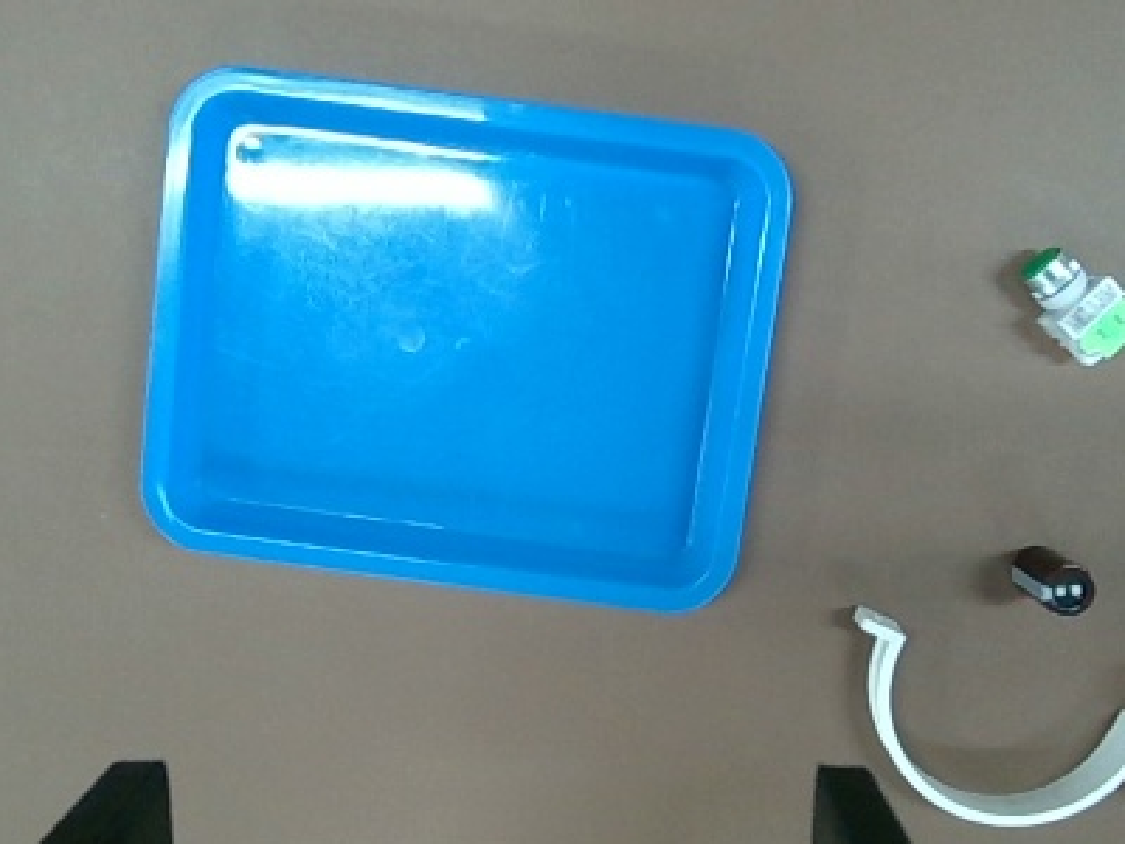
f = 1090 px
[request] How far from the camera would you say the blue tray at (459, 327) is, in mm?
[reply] 613 millimeters
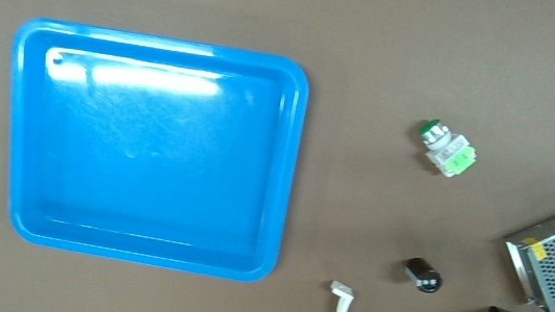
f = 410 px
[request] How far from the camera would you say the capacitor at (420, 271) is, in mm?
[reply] 470 millimeters
